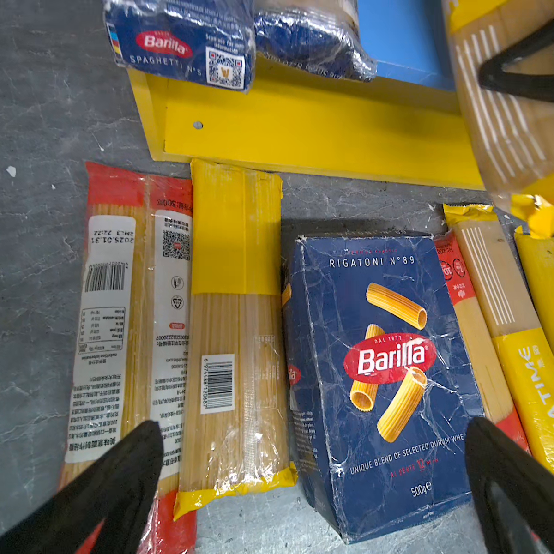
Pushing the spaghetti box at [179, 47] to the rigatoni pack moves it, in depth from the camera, farther
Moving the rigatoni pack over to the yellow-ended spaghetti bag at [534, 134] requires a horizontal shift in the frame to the right.
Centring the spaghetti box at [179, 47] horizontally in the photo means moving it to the right.
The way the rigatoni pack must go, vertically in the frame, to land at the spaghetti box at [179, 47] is up.
